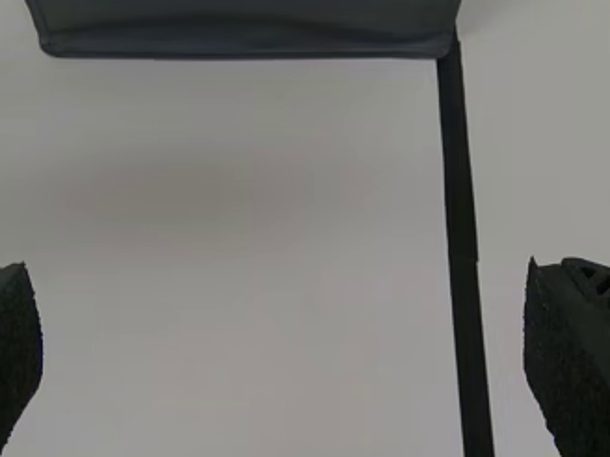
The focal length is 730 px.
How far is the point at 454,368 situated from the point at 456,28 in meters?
0.261

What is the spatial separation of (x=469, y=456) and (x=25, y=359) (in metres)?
0.349

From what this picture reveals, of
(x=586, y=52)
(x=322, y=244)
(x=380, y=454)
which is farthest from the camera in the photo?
(x=586, y=52)

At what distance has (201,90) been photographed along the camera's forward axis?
1.711 ft

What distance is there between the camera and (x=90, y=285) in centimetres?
45.7

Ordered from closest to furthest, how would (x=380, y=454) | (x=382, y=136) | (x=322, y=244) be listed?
(x=380, y=454) → (x=322, y=244) → (x=382, y=136)

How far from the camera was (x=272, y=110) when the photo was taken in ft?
1.687

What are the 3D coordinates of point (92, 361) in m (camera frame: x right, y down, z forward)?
(-0.126, 0.079, 0.437)

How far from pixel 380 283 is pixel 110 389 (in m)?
0.174

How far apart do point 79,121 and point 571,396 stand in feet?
1.533

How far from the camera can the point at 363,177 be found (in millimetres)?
491

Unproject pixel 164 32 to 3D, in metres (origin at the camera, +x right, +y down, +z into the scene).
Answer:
(-0.097, -0.136, 0.513)

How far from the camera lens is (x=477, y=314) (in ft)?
1.477

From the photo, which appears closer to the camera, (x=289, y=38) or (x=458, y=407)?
(x=458, y=407)

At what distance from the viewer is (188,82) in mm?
525

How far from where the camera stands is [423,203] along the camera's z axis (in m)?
0.483

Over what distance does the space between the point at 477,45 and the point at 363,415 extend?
28.8 cm

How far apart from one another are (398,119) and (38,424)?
30.2 cm

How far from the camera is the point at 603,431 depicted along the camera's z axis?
8.4 centimetres

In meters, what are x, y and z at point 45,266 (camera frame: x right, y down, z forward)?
(-0.162, 0.024, 0.463)

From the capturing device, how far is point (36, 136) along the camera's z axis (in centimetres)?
50.5

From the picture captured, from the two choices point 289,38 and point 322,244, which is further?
point 289,38
